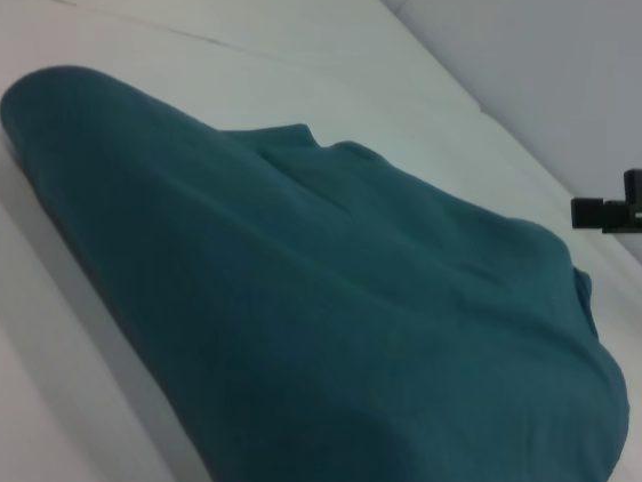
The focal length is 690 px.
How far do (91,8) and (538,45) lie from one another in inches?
22.35

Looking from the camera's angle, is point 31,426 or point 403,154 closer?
point 31,426

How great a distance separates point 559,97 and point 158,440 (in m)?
0.703

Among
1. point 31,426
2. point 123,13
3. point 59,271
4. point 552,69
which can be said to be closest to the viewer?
point 31,426

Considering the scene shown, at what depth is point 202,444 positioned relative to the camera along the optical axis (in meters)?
0.210

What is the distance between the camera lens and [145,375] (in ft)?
0.732

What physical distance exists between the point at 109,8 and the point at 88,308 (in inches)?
9.48

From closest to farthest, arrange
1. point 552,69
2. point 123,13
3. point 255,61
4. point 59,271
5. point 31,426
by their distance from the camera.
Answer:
point 31,426
point 59,271
point 123,13
point 255,61
point 552,69

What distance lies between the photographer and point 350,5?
0.794m

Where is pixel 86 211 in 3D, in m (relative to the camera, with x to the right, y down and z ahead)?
(-0.077, -0.010, 0.228)

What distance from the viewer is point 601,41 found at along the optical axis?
2.522 feet

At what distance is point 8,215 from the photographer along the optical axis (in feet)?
0.779

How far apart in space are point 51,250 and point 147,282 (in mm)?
44

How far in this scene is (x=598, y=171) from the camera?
776mm

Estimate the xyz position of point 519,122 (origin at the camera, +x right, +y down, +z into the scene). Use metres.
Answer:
(0.231, -0.138, 0.823)

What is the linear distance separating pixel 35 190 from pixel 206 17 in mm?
277

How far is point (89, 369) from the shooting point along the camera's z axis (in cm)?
21.2

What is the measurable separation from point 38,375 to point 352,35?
22.56 inches

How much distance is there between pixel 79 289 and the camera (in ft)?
0.763

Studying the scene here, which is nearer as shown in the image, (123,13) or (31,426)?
(31,426)

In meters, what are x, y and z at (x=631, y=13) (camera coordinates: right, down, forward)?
(0.326, -0.240, 0.750)

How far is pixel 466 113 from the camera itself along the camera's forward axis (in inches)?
30.28

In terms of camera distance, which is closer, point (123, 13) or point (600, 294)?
point (123, 13)
